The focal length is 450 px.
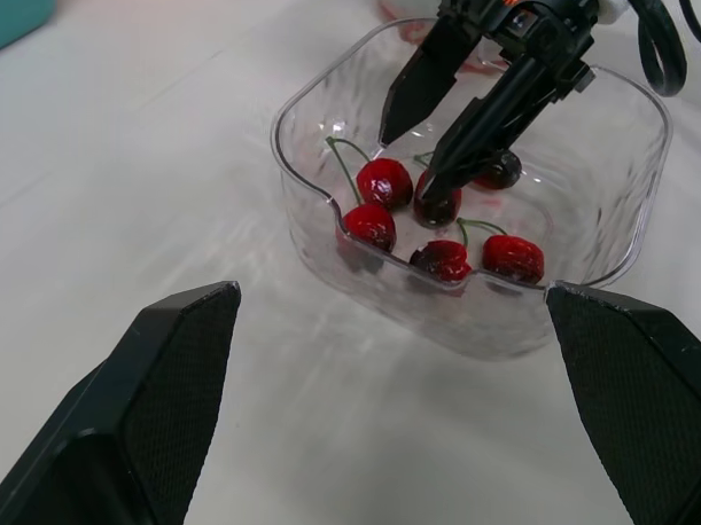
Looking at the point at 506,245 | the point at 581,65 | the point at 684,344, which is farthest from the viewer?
the point at 506,245

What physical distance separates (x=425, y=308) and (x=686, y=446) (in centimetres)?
17.1

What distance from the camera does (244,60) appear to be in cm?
35.1

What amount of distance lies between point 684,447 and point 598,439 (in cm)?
2.1

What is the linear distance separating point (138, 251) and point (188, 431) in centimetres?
19.7

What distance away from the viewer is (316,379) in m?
0.207

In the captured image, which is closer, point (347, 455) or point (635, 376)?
point (635, 376)

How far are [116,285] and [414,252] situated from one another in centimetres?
15.4

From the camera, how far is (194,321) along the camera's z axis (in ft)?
0.249

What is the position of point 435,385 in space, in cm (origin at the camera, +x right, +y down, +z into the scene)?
(3.9, 5.6, 20.7)

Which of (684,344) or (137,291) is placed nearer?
(684,344)

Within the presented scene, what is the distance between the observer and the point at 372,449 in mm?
188

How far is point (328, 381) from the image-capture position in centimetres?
20.6

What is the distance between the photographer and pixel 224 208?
26.3 cm

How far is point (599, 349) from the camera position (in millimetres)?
81

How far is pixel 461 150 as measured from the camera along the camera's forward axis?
203 mm

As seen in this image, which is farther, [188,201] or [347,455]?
[188,201]

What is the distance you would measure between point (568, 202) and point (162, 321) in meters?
0.267

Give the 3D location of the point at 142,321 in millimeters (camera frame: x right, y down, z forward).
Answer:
(-33, 10, 73)

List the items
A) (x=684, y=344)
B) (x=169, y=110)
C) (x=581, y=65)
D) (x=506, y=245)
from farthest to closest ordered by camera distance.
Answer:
(x=169, y=110), (x=506, y=245), (x=581, y=65), (x=684, y=344)

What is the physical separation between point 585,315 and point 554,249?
7.24 inches

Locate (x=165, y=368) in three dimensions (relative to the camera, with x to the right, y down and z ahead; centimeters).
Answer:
(-2.6, 1.5, 6.5)

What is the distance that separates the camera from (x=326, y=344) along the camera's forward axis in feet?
0.713
